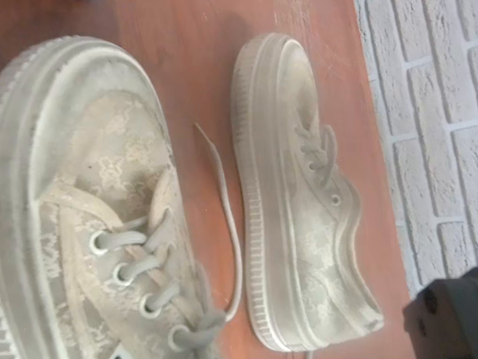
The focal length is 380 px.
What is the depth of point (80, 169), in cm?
15.4
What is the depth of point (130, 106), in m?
0.174
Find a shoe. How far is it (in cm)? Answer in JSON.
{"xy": [312, 306], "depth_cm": 26.9}
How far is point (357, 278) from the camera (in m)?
0.288
